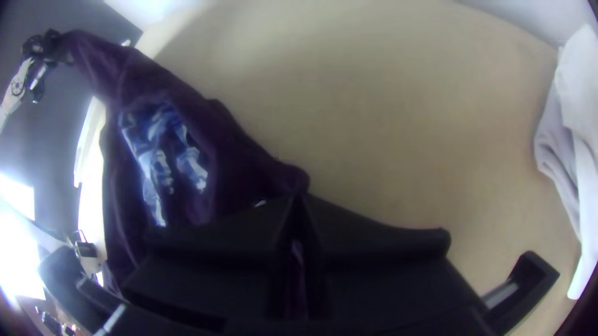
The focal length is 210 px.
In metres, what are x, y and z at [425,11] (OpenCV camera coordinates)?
(0.139, -0.144, 0.172)

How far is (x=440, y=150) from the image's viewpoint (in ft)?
0.451

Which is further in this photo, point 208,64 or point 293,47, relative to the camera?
point 208,64

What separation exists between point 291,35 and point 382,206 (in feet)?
0.652

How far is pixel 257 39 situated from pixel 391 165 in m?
0.210

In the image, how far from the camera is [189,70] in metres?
0.278

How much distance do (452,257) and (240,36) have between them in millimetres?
332

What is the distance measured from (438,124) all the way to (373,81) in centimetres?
6.7

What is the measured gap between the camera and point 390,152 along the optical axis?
0.499 ft

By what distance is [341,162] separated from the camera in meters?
0.164

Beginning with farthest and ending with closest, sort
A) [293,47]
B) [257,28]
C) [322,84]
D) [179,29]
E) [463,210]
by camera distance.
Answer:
[179,29] > [257,28] > [293,47] > [322,84] > [463,210]

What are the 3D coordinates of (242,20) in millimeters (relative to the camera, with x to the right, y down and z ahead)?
(-84, -178, 268)

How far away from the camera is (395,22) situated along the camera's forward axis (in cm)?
18.1

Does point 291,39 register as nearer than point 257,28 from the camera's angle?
Yes

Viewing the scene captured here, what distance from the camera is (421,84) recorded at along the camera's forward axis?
15.6 cm

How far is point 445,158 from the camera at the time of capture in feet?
0.443

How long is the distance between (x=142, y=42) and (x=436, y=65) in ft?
2.270

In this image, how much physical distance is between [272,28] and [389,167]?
8.26 inches

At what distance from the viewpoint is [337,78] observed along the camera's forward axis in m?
0.186

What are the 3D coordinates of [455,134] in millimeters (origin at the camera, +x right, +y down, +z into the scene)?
(122, -6, 136)

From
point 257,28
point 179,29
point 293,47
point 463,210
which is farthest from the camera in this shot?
point 179,29

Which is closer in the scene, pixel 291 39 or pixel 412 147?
pixel 412 147

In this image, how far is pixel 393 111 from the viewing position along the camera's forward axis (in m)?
0.160
